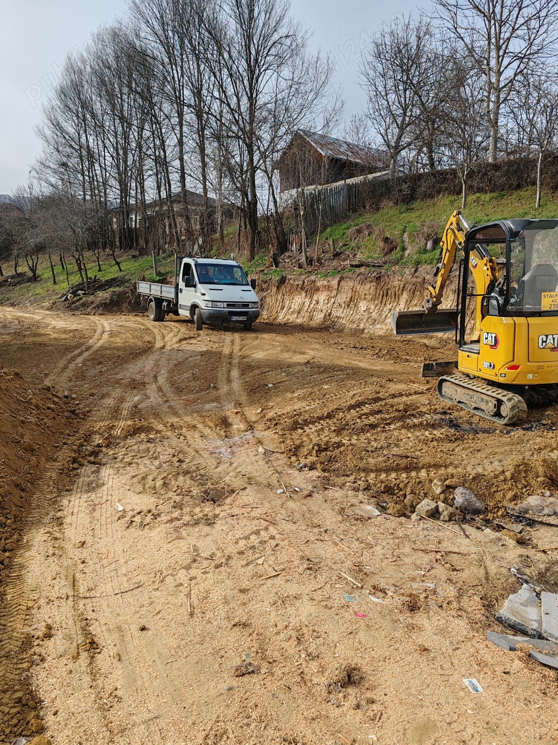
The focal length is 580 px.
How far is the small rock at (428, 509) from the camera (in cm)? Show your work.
Endpoints: (415, 508), (438, 508)
Real size ~ 15.9 cm
Apparent size = 438 - 415 = 23 px
Depth = focal length * real size / apparent size = 580 * 15.9 / 23 = 401.0 cm
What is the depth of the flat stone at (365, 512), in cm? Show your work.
Endpoints: (350, 507), (380, 514)
Real size ~ 20.7 cm
Apparent size = sqrt((380 - 350)**2 + (514 - 507)**2) = 31 px
Depth = focal length * real size / apparent size = 580 * 20.7 / 31 = 387.3 cm
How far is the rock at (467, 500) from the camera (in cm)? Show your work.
Endpoints: (455, 488), (481, 513)
Real size ~ 25.2 cm
Apparent size = sqrt((481 - 455)**2 + (513 - 488)**2) = 36 px
Depth = focal length * real size / apparent size = 580 * 25.2 / 36 = 406.0 cm
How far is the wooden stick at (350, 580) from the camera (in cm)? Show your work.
Endpoints: (338, 571), (362, 587)
Real size ~ 15.2 cm
Apparent size = sqrt((362 - 338)**2 + (587 - 571)**2) = 29 px
Depth = focal length * real size / apparent size = 580 * 15.2 / 29 = 304.0 cm
